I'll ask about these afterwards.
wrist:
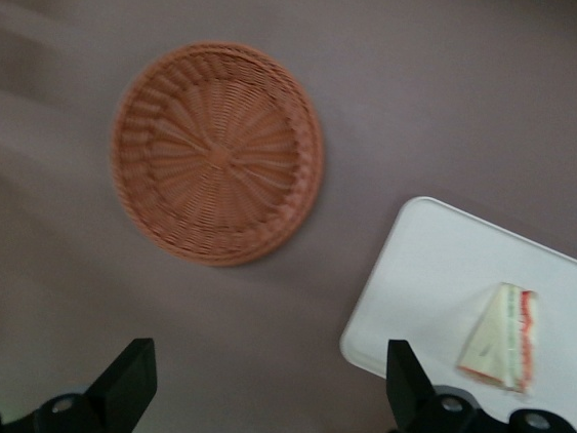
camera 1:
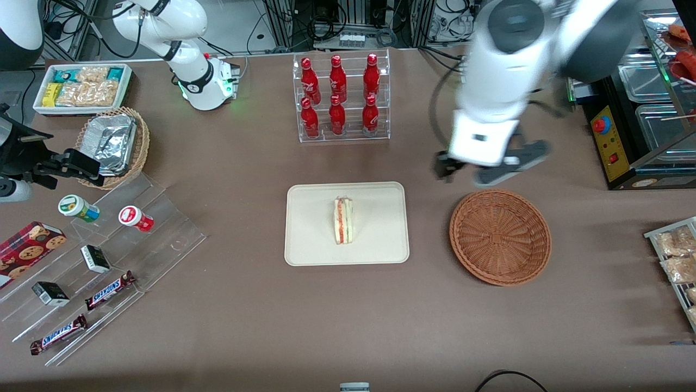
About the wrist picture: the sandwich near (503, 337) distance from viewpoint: 54.8cm
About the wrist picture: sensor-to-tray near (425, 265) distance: 55.5cm
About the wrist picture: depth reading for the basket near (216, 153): 57.0cm
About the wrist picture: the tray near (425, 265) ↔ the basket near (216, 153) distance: 33.6cm
